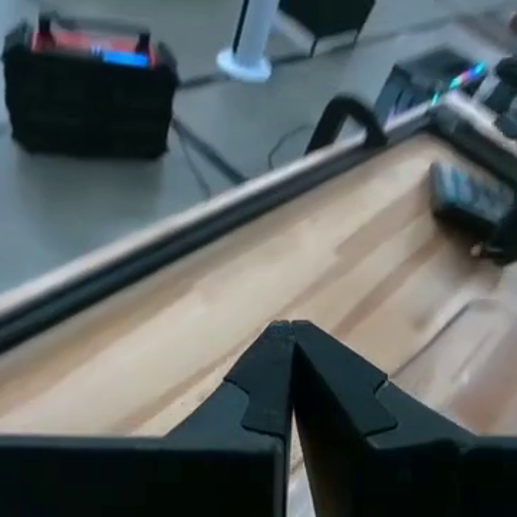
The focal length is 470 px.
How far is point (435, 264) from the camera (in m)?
0.498
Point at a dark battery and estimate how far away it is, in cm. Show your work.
Position in the image: (92, 79)
Edge pixels: (4, 79), (173, 95)
Size in the image = √((173 − 4)² + (95 − 79)²) = 170 px
Physical size ≈ 55.9 cm
Distance = focal length × physical size / size in the image = 470 × 55.9 / 170 = 154.5 cm
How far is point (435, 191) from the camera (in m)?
0.556
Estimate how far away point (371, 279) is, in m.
0.459
